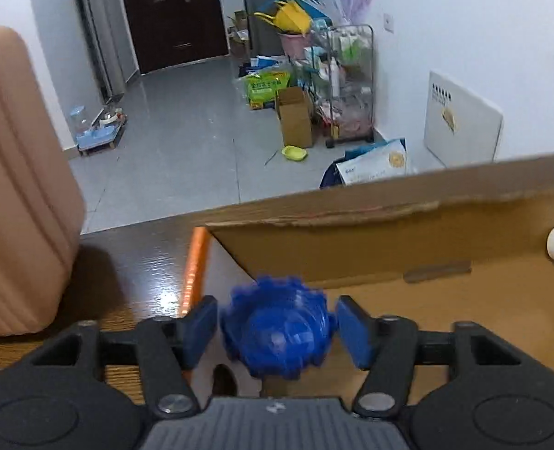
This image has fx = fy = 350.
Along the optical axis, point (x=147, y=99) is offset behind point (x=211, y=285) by 2.88 m.
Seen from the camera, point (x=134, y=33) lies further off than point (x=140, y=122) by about 0.99 m.
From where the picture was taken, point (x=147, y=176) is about 1.93 m away.
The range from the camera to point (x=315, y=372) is 0.20 m.
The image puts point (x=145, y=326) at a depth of 0.09 m.
